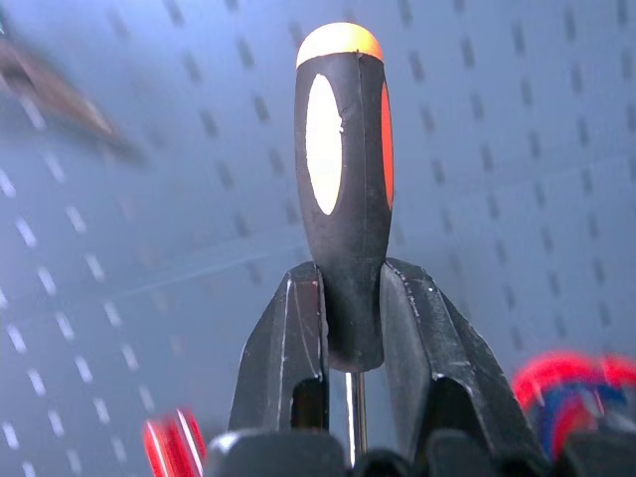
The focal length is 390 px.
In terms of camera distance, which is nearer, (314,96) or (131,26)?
(314,96)

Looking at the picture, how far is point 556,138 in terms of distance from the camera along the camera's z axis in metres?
0.20

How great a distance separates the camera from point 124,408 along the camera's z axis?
7.99 inches

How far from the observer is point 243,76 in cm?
18.7

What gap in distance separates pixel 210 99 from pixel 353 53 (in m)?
0.12

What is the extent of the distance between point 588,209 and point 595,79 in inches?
2.59

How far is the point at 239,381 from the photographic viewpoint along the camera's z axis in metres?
0.07

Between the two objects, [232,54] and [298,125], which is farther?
[232,54]

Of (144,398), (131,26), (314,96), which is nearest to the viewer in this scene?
(314,96)

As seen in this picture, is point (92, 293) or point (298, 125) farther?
point (92, 293)

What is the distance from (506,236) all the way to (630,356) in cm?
9.7

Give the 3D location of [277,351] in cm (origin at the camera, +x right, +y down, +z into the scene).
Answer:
(-0.7, 1.9, 6.8)

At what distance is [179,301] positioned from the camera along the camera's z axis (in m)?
0.20

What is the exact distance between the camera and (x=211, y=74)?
0.19m

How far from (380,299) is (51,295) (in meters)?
0.18

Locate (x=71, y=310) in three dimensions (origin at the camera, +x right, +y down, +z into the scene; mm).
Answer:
(-122, 34, 194)

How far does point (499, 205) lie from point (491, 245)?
0.070 feet

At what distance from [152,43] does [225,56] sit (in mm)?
34

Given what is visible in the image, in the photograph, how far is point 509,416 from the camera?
0.194 ft

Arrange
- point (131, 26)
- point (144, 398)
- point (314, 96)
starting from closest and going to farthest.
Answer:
point (314, 96) < point (131, 26) < point (144, 398)

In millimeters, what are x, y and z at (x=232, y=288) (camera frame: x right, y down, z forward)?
(-42, 23, 196)

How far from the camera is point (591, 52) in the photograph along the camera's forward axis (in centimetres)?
19.3

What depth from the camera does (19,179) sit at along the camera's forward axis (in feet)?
0.62
